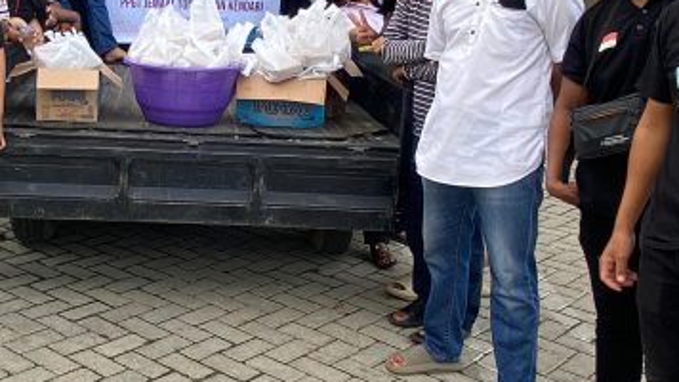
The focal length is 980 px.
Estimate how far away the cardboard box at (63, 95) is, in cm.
431.6
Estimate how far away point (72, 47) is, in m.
4.332
